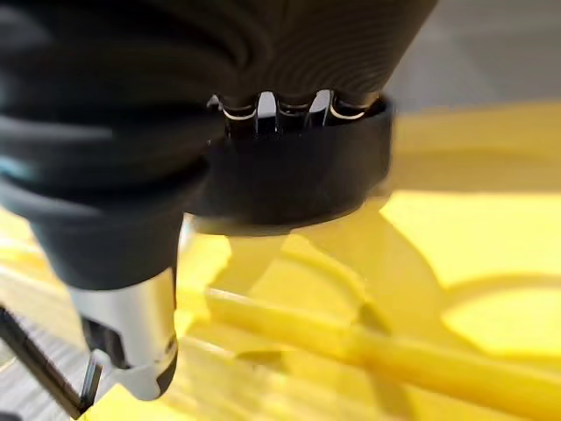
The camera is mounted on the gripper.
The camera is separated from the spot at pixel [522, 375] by 0.08 metres.
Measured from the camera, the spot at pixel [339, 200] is 0.14 metres away.
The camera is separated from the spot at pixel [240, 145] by 0.12 metres.
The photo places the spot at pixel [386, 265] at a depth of 0.13 metres.
